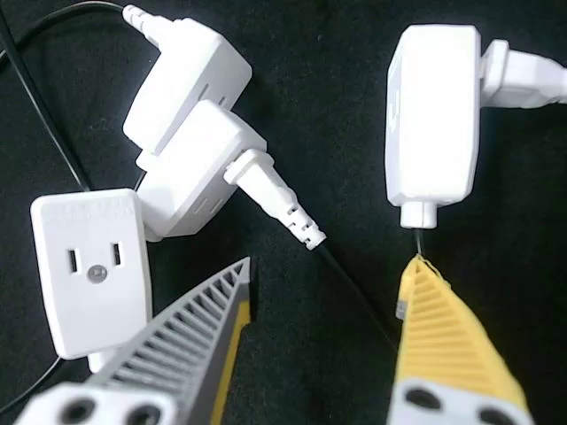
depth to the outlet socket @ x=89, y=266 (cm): 12
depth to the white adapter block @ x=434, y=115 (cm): 11
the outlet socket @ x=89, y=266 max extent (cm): 5
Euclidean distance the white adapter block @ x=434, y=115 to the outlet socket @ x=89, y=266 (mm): 106
